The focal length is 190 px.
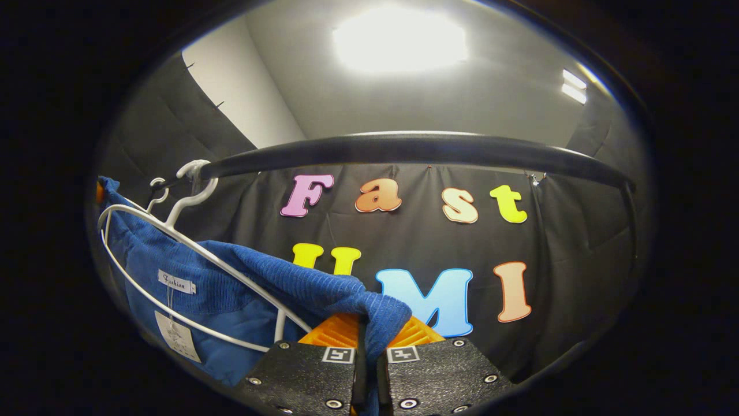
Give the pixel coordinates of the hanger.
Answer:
(172, 231)

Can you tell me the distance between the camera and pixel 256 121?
51.60 inches

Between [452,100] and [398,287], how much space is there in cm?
182.7

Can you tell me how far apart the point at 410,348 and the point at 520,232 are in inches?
33.92

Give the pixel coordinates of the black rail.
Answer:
[415,147]

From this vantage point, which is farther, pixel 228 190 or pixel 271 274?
pixel 228 190

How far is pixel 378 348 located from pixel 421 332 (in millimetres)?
29

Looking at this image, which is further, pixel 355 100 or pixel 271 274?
pixel 355 100

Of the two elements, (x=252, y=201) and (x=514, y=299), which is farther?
(x=252, y=201)

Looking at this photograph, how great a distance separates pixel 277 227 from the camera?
0.807 m

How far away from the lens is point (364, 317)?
107 mm

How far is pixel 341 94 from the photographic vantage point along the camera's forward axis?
149.3 cm

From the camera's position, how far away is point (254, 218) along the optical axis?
0.833 m

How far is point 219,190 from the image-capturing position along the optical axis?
754 mm

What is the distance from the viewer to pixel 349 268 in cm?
64.4

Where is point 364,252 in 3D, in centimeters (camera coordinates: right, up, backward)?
(-2.6, -16.9, -68.1)

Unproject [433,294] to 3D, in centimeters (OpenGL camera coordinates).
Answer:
(20.8, -30.7, -53.1)

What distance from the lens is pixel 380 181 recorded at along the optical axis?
0.930 metres

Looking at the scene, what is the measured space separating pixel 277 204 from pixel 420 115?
5.406ft
